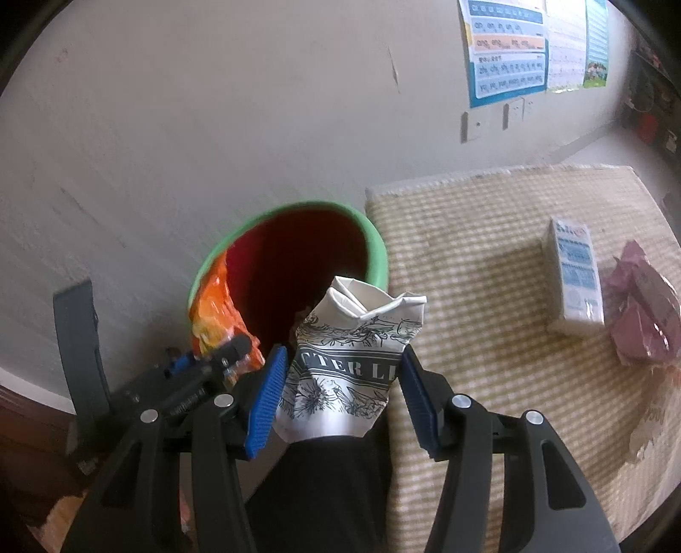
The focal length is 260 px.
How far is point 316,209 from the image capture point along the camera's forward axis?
30.8cm

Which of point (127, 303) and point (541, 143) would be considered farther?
point (541, 143)

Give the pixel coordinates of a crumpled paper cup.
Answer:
(358, 340)

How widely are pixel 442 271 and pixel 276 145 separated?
1.108ft

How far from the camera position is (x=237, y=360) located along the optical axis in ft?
0.615

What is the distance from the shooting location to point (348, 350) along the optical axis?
0.113 metres

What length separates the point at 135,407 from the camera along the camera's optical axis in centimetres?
9.3

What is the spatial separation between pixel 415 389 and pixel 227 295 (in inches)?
7.13

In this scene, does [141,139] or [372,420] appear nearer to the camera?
[372,420]

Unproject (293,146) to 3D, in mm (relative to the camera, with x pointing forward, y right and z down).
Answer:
(401, -82, -244)

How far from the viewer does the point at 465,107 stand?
44.9 cm

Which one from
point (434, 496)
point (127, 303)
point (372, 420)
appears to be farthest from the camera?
point (127, 303)

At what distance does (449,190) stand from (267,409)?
0.307m

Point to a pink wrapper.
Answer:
(643, 311)

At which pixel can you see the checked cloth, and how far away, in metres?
[468,255], 0.244 metres

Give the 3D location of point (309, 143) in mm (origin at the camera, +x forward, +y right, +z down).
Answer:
(410, -55, -254)

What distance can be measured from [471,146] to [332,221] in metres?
0.522

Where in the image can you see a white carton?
(575, 277)

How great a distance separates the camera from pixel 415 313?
11.1 cm

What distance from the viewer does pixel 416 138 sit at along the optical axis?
484 mm

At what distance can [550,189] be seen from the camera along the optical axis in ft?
0.804
